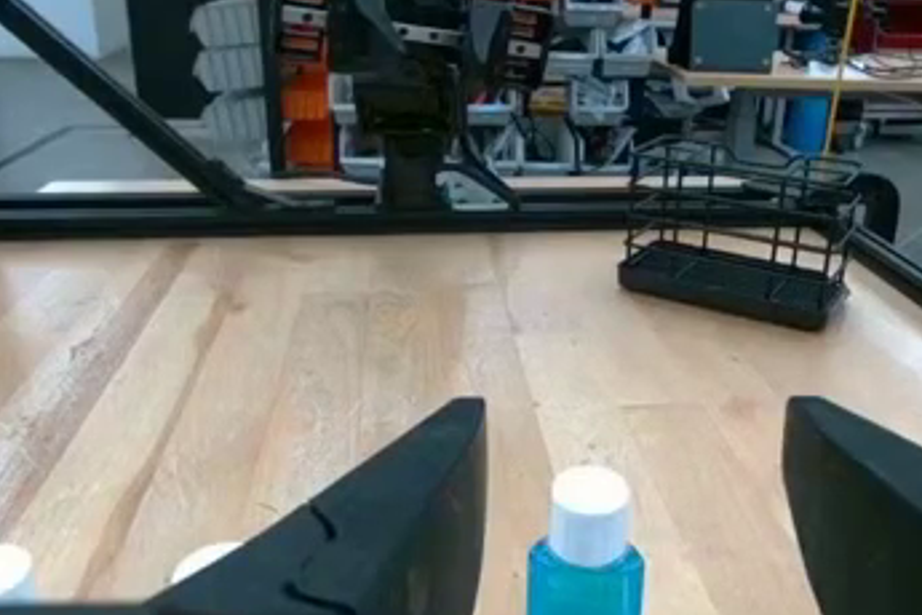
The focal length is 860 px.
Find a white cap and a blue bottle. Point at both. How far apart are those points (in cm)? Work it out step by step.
White cap: at (591, 493), depth ~ 25.9 cm
Blue bottle: at (586, 562), depth ~ 25.7 cm
Difference across the image ~ 2.1 cm
Depth difference = 25.9 - 25.7 = 0.2 cm
Total distance = sqrt(difference across the image**2 + depth difference**2) = sqrt(2.1**2 + 0.2**2) = 2.1 cm
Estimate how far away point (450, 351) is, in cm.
53.8
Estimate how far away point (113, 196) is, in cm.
74.5
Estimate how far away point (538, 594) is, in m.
0.268
